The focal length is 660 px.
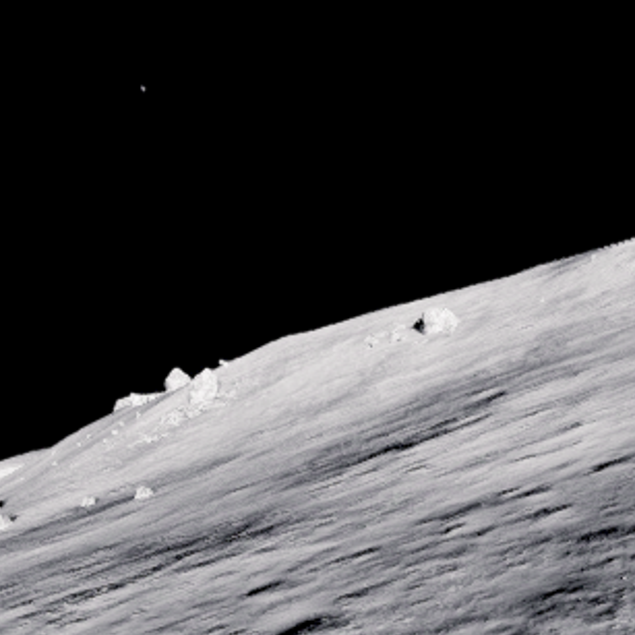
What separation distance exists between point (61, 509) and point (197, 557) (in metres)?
31.3

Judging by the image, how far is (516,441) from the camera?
20479 millimetres

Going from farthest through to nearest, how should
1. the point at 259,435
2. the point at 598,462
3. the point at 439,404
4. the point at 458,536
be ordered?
the point at 259,435, the point at 439,404, the point at 598,462, the point at 458,536

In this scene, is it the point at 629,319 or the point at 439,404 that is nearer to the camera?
the point at 439,404

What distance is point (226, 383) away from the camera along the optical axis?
69172mm

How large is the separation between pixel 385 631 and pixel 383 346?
53299 millimetres

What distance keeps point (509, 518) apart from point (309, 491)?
428 inches

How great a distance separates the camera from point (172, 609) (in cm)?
1402

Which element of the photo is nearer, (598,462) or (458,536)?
(458,536)

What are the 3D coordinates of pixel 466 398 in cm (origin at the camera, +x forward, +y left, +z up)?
(3390, -745, -439)

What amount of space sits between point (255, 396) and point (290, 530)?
4325 cm

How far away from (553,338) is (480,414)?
19960 mm

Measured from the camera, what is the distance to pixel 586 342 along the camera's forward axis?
3945 centimetres

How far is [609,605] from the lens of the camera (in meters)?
8.29

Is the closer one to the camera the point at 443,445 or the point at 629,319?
the point at 443,445

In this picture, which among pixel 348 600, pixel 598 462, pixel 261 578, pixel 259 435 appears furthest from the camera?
pixel 259 435

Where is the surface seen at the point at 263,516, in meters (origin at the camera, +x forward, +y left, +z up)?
(21.29, 1.82, -6.76)

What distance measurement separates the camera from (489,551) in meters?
11.7

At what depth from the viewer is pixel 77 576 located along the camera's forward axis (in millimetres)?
21256

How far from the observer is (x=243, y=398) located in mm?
61791

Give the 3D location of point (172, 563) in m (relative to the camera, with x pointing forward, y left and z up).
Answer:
(18.54, 4.34, -7.42)

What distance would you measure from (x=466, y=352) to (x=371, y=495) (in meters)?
33.3

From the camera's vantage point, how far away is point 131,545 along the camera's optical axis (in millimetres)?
23898
